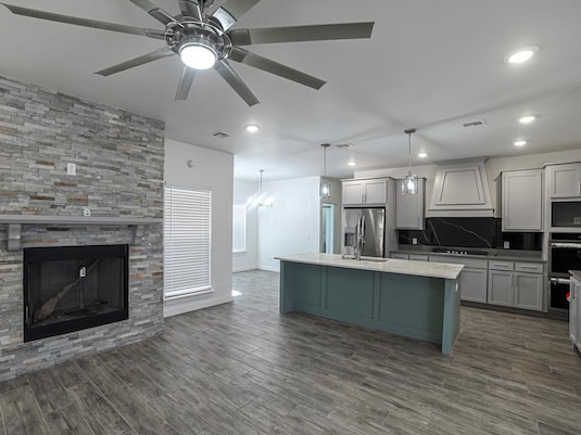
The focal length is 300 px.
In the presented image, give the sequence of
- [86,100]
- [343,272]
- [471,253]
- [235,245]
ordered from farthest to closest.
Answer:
[235,245], [471,253], [343,272], [86,100]

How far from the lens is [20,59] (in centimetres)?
241

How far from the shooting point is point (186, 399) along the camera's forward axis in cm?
245

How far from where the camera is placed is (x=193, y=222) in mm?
4953

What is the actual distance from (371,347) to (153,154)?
368 cm

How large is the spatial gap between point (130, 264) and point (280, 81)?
2.75 meters

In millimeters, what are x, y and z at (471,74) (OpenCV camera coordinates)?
(1560, -1236, 2659)

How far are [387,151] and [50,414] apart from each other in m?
5.47

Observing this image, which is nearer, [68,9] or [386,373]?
[68,9]

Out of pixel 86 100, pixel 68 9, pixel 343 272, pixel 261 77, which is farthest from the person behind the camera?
pixel 343 272

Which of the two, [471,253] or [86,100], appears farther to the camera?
[471,253]

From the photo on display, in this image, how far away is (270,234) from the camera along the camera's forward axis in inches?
364

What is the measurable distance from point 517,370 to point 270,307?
11.1 feet

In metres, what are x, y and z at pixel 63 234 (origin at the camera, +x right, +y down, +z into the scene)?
(-2.42, 0.19, 3.07)

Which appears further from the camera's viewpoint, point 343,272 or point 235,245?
point 235,245

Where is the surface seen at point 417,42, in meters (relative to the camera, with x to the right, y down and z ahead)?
(0.91, -1.26, 2.20)

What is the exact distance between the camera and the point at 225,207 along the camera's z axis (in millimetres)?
5420

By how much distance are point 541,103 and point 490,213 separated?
9.05 ft

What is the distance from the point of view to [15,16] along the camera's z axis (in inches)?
74.9

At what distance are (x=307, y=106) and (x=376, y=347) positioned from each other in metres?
2.95

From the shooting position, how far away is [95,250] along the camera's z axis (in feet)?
10.8

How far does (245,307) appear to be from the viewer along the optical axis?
16.9 feet

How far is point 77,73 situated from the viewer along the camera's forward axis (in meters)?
2.65
